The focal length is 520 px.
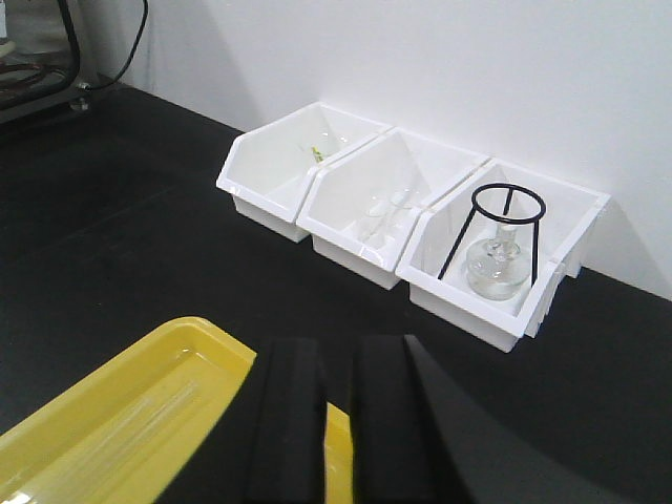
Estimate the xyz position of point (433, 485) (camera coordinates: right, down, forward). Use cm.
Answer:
(1.3, 3.6, 7.5)

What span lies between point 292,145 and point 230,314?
0.32 meters

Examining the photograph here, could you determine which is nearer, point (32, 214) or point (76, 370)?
point (76, 370)

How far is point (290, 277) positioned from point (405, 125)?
29.7 cm

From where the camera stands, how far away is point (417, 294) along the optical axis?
2.068 feet

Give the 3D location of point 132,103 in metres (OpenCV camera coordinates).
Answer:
(-0.448, -0.282, 1.140)

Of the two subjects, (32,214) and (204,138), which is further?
(204,138)

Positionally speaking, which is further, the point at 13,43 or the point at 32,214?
the point at 13,43

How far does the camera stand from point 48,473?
46.4 cm

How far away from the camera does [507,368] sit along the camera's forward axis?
0.57 meters

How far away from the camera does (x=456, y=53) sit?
689 mm

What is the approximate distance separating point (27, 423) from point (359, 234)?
0.45 metres

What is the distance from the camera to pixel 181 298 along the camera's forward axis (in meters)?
0.65

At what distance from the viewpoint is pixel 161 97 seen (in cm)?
115.4

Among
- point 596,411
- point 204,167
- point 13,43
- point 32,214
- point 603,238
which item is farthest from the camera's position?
point 13,43

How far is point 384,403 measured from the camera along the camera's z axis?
97mm

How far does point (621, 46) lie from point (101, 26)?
1044mm

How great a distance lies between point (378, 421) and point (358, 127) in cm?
76.9

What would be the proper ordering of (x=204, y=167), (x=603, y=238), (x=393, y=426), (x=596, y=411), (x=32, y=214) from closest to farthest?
(x=393, y=426) → (x=596, y=411) → (x=603, y=238) → (x=32, y=214) → (x=204, y=167)

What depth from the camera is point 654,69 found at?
56.0cm

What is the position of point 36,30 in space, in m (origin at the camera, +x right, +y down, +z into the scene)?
(-0.572, -0.382, 0.991)

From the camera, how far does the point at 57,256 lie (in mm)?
709
